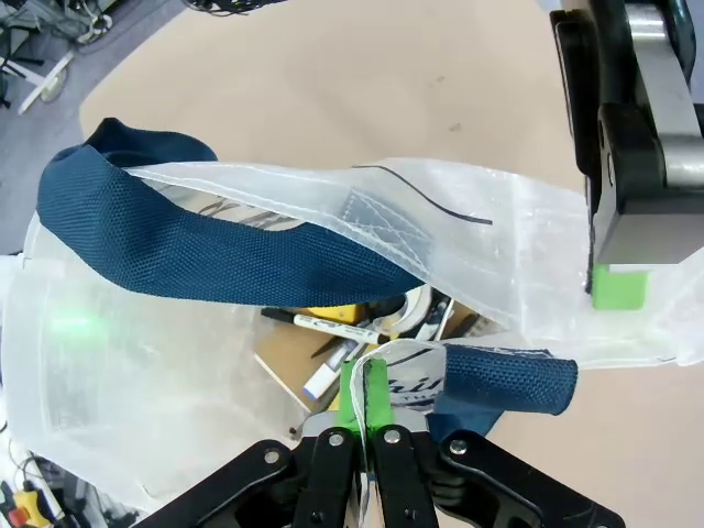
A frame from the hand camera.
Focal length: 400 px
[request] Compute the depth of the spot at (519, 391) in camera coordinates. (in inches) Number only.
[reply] 5.2
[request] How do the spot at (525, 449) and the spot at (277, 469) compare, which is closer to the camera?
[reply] spot at (277, 469)
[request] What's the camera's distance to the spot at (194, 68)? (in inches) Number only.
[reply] 18.2
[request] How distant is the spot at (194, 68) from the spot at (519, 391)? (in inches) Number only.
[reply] 21.2
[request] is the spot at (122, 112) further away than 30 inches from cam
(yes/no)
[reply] no
